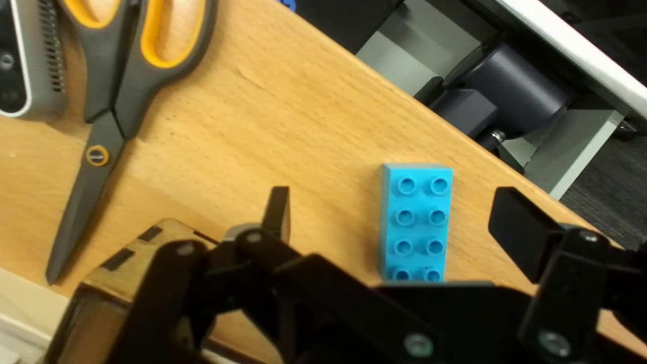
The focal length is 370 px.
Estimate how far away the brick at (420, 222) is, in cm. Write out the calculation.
Actual size ≈ 3.7 cm
Opposite edges: (380, 221), (448, 224)
Apparent size = √((448 − 380)² + (224 − 221)²) = 68 px
Distance = focal length × actual size ÷ apparent size = 370 × 3.7 ÷ 68 = 20.1 cm
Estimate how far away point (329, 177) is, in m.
0.208
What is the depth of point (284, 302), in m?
0.094
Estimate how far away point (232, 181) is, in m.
0.204
